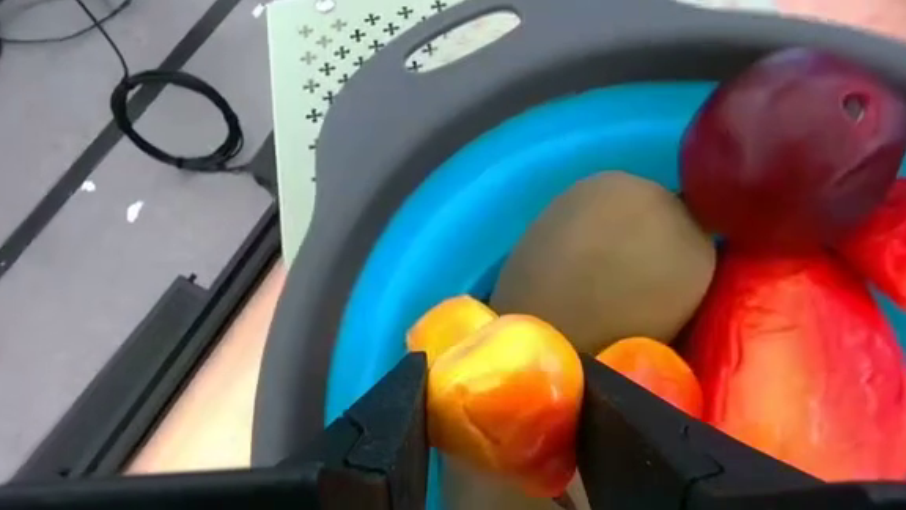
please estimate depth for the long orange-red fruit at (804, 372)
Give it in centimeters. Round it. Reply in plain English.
The range from the camera to the long orange-red fruit at (804, 372) is 12 centimeters.
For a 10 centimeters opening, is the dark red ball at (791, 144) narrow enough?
yes
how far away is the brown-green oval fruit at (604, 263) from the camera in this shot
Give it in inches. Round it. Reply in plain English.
From the lens, the brown-green oval fruit at (604, 263) is about 5 inches away.
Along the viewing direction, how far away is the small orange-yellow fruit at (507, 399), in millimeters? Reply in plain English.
The distance between the lens and the small orange-yellow fruit at (507, 399) is 85 millimeters.
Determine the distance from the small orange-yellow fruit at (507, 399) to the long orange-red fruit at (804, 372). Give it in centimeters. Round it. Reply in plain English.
The 3D distance between the small orange-yellow fruit at (507, 399) and the long orange-red fruit at (804, 372) comes to 8 centimeters.
